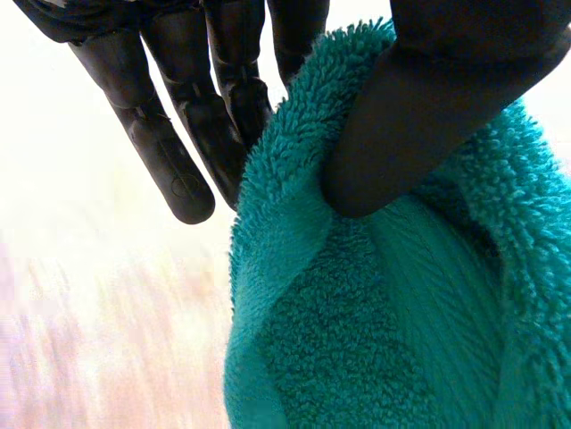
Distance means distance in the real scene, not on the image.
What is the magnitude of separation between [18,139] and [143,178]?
0.202 meters

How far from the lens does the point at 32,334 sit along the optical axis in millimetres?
488

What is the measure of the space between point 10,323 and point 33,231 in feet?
0.429

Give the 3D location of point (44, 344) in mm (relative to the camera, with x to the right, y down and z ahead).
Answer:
(-340, 178, 487)

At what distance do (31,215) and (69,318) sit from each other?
0.166 metres

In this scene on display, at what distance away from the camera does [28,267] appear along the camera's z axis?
0.506 m

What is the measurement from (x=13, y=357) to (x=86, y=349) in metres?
0.093

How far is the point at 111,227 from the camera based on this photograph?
0.534 metres

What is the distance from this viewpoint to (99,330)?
500 millimetres

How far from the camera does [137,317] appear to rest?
0.511 m

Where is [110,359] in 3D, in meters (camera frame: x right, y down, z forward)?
(-0.250, 0.202, 0.493)

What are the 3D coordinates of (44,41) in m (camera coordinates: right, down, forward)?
(-0.410, -0.297, 0.587)

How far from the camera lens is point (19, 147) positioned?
0.542 metres

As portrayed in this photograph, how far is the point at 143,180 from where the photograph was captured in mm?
557

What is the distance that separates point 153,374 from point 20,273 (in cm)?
24.2

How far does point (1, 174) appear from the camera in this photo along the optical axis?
529mm

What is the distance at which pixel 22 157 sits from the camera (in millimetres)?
539

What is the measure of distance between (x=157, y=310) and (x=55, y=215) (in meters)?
0.212
